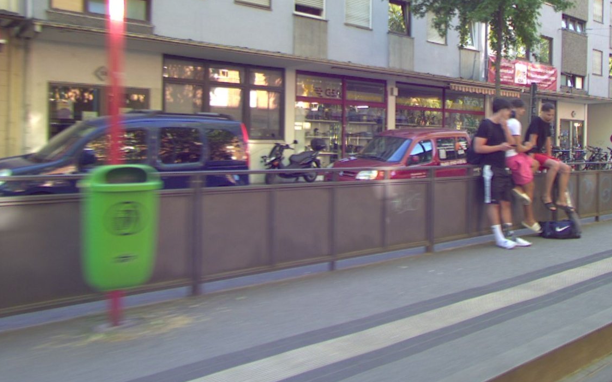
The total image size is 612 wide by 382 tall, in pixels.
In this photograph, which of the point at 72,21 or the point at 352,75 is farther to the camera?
the point at 352,75

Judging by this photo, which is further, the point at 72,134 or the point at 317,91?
the point at 317,91

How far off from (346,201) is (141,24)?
32.1 ft

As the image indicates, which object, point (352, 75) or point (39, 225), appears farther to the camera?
point (352, 75)

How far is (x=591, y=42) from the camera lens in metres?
26.7

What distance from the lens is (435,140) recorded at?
41.4 feet

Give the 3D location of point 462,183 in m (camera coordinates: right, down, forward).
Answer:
(1.89, -0.09, 6.45)

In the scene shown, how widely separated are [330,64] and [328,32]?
1781mm

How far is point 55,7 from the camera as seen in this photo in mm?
12034

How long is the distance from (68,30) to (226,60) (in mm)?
4421

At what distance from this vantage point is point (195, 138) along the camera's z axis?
8.87m

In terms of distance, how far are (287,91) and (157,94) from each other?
12.7ft

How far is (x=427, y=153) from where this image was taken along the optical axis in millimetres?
12960

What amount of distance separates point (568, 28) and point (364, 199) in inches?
952

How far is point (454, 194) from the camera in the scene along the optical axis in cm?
631

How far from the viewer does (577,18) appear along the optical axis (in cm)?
2608

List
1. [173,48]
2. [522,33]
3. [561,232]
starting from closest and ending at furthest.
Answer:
1. [561,232]
2. [173,48]
3. [522,33]

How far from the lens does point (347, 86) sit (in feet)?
69.3

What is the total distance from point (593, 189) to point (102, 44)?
35.3 feet

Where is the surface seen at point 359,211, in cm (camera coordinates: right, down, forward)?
(53, 19, 539)

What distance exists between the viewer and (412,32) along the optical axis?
738 inches

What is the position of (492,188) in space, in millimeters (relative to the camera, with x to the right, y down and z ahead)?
(2271, -21, 6452)

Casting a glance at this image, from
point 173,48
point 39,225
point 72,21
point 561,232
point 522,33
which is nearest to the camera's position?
point 39,225
